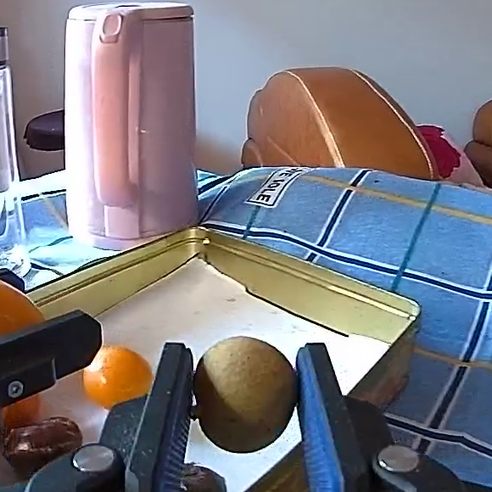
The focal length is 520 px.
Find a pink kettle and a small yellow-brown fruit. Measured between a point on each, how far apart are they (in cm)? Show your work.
Pink kettle: pixel (127, 55), depth ≈ 37.5 cm
Small yellow-brown fruit: pixel (244, 377), depth ≈ 10.8 cm
Difference across the image ≈ 18.2 cm
Depth difference = 37.5 - 10.8 = 26.7 cm
Straight-line distance = √(difference across the image² + depth difference²) = √(18.2² + 26.7²) = 32.3 cm
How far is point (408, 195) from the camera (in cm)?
46.9
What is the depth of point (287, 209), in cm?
49.4
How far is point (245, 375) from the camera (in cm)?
10.8
